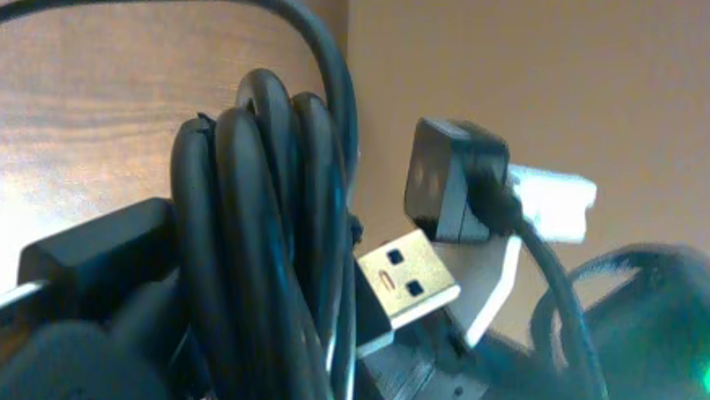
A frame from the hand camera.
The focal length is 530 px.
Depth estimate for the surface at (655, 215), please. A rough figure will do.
78 cm
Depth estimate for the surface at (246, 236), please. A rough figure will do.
8 cm
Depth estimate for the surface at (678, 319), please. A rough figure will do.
19 cm
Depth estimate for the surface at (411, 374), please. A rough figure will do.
16 cm
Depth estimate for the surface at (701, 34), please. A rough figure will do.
72 cm
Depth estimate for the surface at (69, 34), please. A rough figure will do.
33 cm
